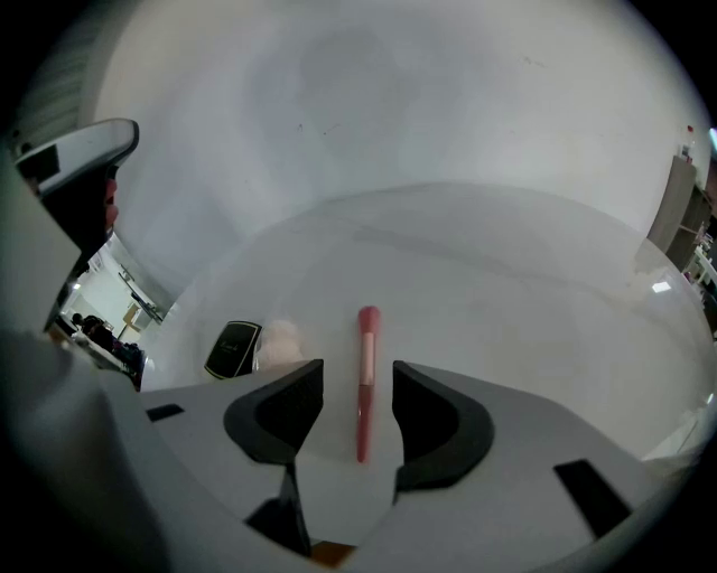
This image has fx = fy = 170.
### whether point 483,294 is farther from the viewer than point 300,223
No.

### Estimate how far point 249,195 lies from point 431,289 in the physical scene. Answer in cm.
It comes to 59.2 centimetres.

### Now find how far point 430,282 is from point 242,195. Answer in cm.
The distance is about 61.4 centimetres.

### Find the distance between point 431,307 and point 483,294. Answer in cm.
6.5 centimetres or so.

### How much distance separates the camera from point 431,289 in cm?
Around 19.8 centimetres.

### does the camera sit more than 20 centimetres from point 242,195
Yes.

